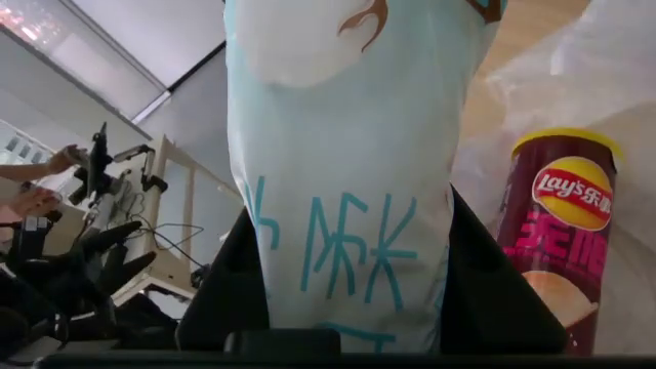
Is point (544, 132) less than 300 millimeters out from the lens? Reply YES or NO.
YES
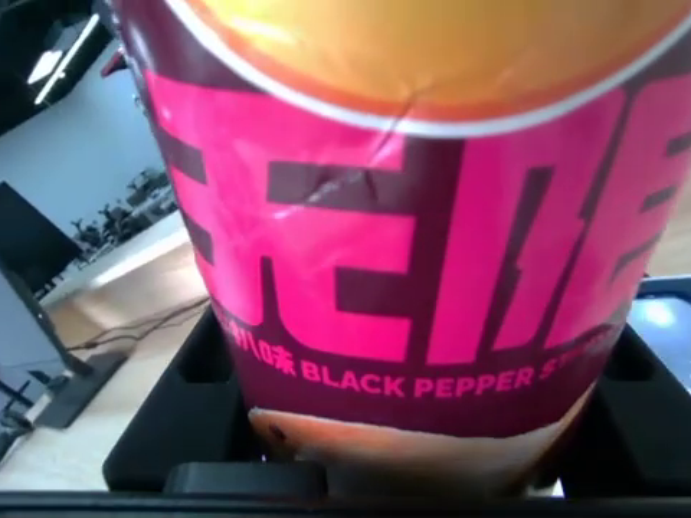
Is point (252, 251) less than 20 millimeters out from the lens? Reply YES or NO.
NO
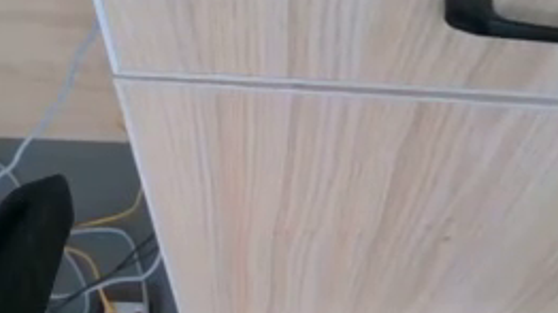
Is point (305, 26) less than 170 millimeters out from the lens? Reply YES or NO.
NO
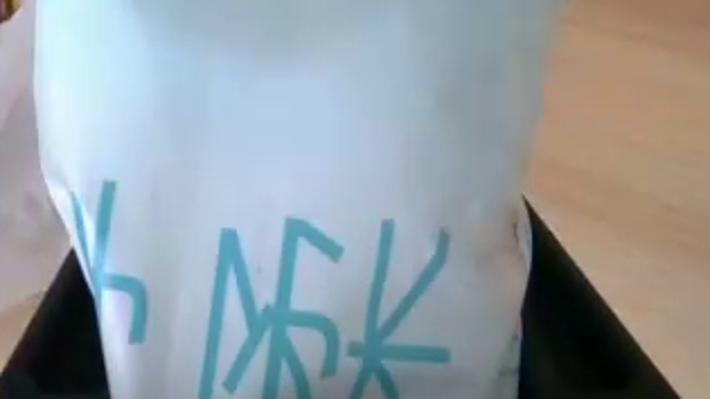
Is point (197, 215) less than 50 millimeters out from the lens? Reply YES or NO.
NO
